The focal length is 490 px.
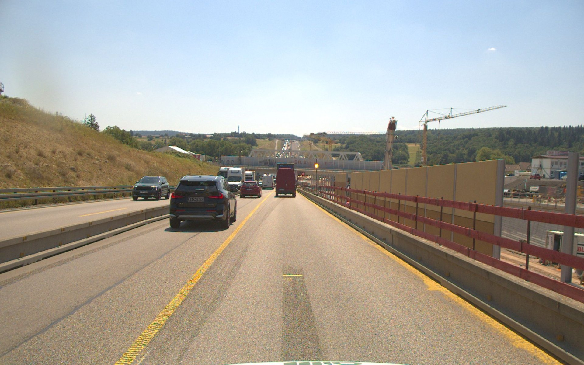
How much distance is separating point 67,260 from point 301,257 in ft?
14.7

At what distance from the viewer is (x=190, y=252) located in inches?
404

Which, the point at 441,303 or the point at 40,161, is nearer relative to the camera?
the point at 441,303

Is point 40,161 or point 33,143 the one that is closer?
point 40,161

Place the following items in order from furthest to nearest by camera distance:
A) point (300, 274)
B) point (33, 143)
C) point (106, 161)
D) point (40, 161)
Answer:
point (106, 161), point (33, 143), point (40, 161), point (300, 274)

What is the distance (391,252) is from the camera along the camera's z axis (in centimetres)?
1073

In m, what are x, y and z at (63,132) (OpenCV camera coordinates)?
(-26.21, -5.00, 55.15)

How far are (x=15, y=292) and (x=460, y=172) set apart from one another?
70.4 ft

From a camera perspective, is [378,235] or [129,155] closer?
[378,235]

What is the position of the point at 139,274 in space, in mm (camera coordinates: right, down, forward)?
(-2515, 1443, 7866)

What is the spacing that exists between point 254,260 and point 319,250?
6.72ft

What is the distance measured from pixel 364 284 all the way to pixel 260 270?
192 cm

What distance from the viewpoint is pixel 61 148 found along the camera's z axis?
48.7 meters

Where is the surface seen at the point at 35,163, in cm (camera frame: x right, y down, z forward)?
(-2053, -122, 3858)

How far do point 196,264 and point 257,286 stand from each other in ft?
7.00

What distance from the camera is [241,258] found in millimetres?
9639

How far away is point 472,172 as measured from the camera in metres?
22.8

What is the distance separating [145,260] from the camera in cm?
921

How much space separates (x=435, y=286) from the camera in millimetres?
7301

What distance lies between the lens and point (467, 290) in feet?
21.8

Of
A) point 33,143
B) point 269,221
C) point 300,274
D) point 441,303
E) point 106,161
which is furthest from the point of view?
point 106,161

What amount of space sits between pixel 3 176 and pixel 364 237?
2703 cm

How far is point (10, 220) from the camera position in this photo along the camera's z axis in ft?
57.6
